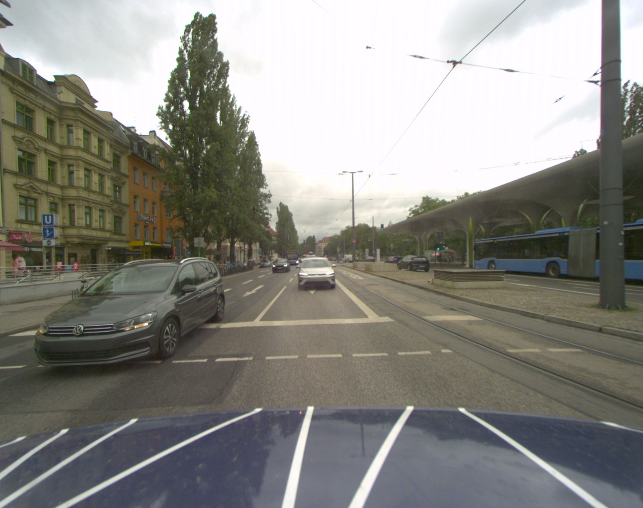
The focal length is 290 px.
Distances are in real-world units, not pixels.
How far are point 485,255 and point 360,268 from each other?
12539 millimetres

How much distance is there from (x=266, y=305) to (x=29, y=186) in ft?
74.5

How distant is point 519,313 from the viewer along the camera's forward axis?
25.2 ft

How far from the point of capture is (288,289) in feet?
50.3

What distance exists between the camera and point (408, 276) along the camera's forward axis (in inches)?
785

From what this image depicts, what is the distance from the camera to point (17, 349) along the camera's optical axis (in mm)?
6030

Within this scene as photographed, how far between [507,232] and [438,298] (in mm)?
82350

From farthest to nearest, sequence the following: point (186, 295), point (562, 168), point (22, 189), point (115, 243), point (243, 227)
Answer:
1. point (243, 227)
2. point (115, 243)
3. point (22, 189)
4. point (562, 168)
5. point (186, 295)

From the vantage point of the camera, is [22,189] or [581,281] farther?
[22,189]

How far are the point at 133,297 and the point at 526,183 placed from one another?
23000 mm

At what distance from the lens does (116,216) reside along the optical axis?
100ft

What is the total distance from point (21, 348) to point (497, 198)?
28319 millimetres

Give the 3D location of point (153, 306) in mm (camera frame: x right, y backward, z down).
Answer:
(-2724, -4646, 842)

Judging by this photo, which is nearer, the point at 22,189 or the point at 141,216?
the point at 22,189

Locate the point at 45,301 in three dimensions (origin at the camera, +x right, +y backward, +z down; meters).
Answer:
(-11.84, -12.12, 2.05)

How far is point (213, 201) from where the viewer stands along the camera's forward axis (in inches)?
1146

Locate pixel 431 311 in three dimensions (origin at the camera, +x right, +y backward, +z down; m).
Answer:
(3.17, -8.63, 1.69)

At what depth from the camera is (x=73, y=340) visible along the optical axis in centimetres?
385

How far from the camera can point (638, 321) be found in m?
6.71

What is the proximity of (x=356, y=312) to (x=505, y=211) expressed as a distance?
36.8 m

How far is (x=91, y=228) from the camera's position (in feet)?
83.0

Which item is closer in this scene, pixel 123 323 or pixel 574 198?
pixel 123 323

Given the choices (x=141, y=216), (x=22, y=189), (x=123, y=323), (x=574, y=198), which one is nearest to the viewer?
(x=123, y=323)
